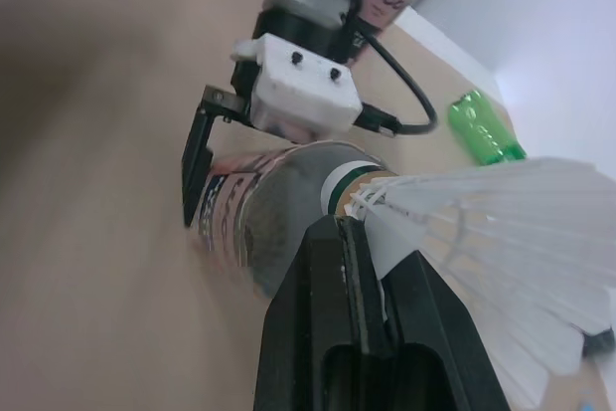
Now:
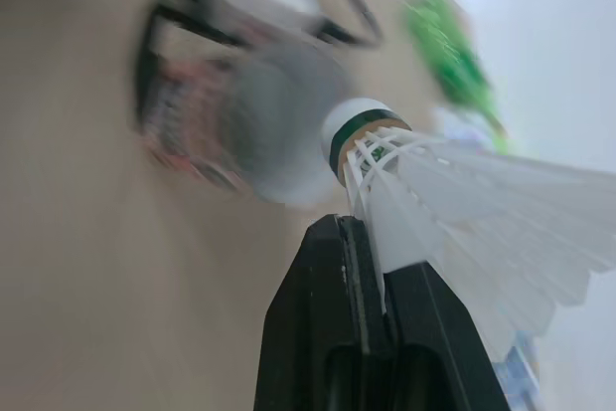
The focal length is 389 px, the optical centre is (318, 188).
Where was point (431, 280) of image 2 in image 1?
on the gripper
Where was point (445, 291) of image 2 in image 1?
on the gripper
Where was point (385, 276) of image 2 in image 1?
on the gripper
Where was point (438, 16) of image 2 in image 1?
[479, 111]
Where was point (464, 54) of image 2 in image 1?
[510, 146]
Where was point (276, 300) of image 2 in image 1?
on the gripper
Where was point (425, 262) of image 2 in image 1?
on the gripper
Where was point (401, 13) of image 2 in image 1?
[441, 110]
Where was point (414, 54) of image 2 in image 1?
[457, 148]
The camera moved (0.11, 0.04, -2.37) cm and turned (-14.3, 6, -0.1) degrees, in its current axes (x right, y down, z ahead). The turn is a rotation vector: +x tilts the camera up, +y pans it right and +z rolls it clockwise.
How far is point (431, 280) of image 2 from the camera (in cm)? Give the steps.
Match in image 1: it moves with the camera, so can't triangulate
Depth by eye: about 6.5 cm
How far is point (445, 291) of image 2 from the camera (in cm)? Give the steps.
Match in image 1: it moves with the camera, so can't triangulate
Depth by eye: about 6.4 cm
